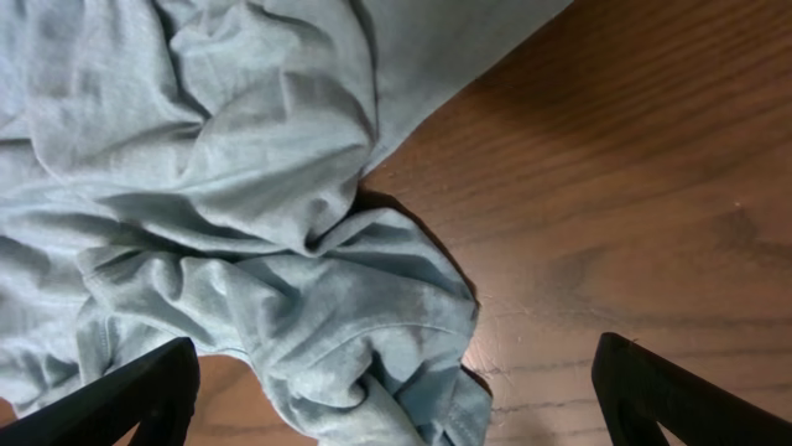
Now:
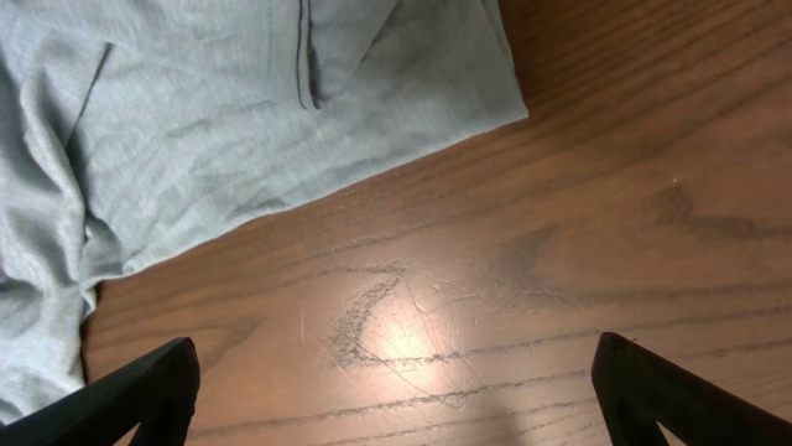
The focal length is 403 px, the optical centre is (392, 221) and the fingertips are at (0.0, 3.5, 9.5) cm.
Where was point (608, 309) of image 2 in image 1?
[659, 333]
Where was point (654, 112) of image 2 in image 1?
[716, 132]
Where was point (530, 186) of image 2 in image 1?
[580, 205]
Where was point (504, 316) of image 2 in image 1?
[548, 335]
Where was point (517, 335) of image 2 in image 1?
[561, 354]
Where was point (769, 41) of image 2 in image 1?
out of view
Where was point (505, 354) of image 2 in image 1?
[547, 374]
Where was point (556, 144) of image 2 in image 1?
[609, 163]
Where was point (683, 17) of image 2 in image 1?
[753, 36]
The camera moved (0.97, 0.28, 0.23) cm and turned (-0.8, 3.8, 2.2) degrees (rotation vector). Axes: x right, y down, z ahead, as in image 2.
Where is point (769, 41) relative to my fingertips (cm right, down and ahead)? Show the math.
Same point in image 1: out of view, so can't triangulate
Depth by eye ≈ 15.8 cm
Right of the camera = (x − centre x) × depth ÷ focal length = (769 − 392) × 15.8 ÷ 403 = 14.8 cm
Down from the camera = (y − centre y) × depth ÷ focal length = (41 − 221) × 15.8 ÷ 403 = -7.1 cm
Offset = (right, down, depth) − fingertips = (14.8, -7.1, 15.8) − (0.0, 3.5, 9.5) = (14.8, -10.6, 6.3) cm
Between the fingers? no
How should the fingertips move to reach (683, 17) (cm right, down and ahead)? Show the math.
Same point in image 1: (753, 36)
Lens distortion: small
Corrected for the turn = (753, 36) rotated by (0.8, -3.8, -2.2) degrees = (703, 27)
Shift in x = 703 − 683 = 20 px
Pixels from centre = 703 − 392 = 311 px
Depth = (focal length × move right − pixels from centre × move ahead) ÷ shift = (403 × 0.97 − 311 × 0.23) ÷ 20 = (390.91 − 71.53) ÷ 20 = 319.38 ÷ 20 = 16.0 cm
Right of the camera ≈ 11.7 cm
Down from the camera ≈ -8.2 cm
Offset = (right, down, depth) − fingertips = (11.7, -8.2, 16.0) − (0.0, 3.5, 9.5) = (11.7, -11.7, 6.5) cm
Between the fingers? no
